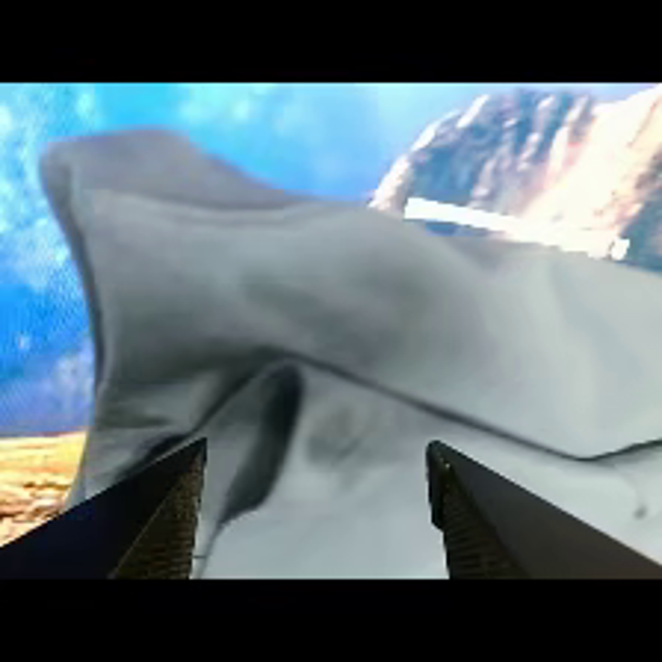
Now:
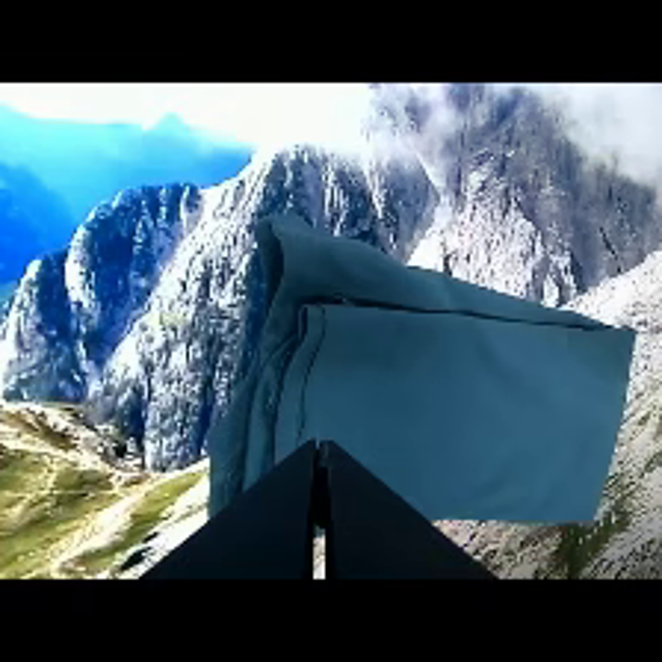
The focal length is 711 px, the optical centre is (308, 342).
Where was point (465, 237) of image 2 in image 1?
out of view
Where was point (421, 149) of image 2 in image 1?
out of view
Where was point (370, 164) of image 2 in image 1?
out of view
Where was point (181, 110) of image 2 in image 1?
out of view
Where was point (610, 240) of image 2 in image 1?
out of view
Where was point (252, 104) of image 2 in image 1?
out of view
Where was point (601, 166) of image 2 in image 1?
out of view
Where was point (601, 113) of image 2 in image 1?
out of view
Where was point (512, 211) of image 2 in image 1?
out of view
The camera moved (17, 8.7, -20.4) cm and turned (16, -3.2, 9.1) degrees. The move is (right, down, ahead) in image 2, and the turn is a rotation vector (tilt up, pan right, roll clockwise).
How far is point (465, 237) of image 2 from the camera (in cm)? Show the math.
Same point in image 1: out of view, so can't triangulate
Depth ≈ 53.7 cm
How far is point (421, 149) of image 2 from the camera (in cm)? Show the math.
Same point in image 1: out of view, so can't triangulate
Depth ≈ 50.6 cm
